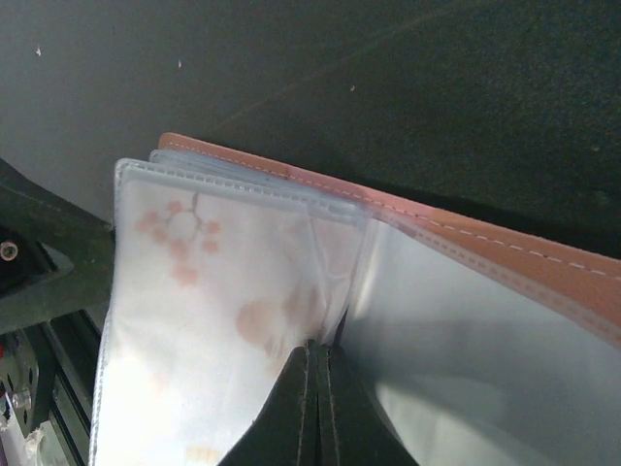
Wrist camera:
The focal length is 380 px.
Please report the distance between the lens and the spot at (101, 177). 18 cm.
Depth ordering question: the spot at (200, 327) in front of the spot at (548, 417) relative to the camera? No.
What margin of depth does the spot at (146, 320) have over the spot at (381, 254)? 3 cm.
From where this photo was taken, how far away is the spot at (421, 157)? 8 cm.
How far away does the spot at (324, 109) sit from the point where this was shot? 10 cm.
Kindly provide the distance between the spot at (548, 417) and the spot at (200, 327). 8 cm.
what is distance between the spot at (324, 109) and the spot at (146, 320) 8 cm.
